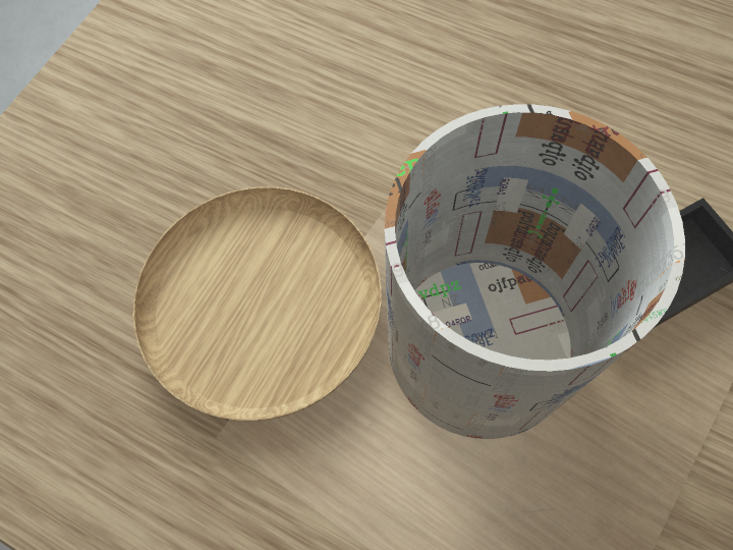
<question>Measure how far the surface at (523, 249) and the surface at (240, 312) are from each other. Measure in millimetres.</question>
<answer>200 millimeters.</answer>
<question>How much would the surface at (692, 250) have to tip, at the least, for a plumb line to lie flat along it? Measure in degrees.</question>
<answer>90 degrees.</answer>
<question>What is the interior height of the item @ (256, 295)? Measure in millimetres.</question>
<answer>15 millimeters.</answer>
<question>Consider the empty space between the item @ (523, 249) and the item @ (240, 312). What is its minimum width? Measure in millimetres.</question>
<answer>8 millimeters.</answer>
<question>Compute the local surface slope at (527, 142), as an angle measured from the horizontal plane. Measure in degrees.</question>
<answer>90 degrees.</answer>
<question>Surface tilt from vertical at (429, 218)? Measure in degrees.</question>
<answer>0 degrees.</answer>
